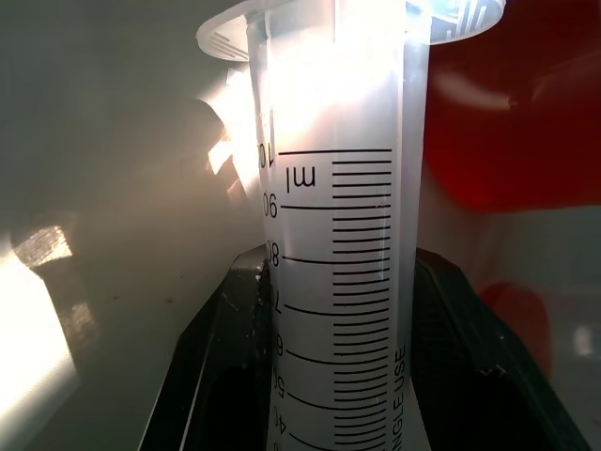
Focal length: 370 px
**Question:** I need to know: is pixel (133, 79) over 7 cm from the camera?
**Answer:** yes

**Question:** Give the depth of pixel (271, 337) relative to the camera. Roughly is fine.
**Answer:** Close to 8 cm.

**Question:** depth from camera for pixel (298, 189)
Roughly is fine.
**Answer:** Its depth is about 7 cm.

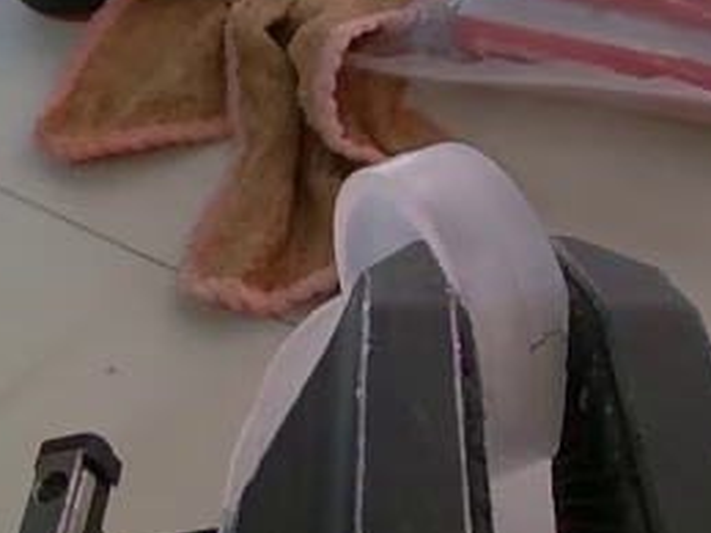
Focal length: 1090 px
**Question:** I need to know: is pixel (289, 61) over 100 cm from the camera?
**Answer:** no

**Question:** Give the depth of pixel (78, 226) relative to the camera. Roughly is fine.
**Answer:** Close to 45 cm.

**Question:** depth from camera for pixel (599, 116)
Roughly is fine.
**Answer:** Its depth is about 44 cm.

